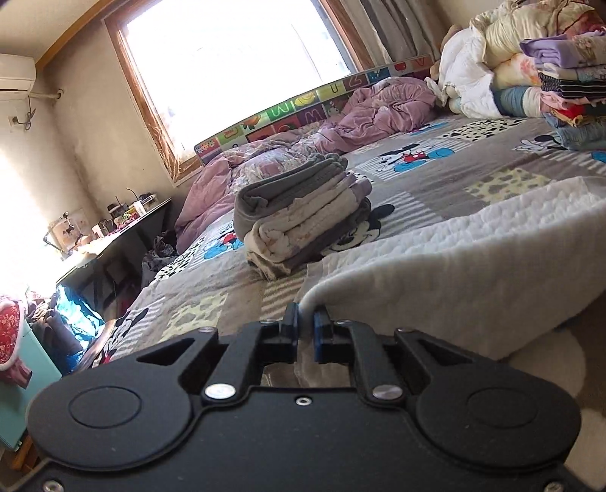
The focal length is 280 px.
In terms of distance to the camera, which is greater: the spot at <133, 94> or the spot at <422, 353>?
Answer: the spot at <133, 94>
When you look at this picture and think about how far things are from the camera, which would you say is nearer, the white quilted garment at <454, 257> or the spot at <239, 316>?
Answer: the white quilted garment at <454, 257>
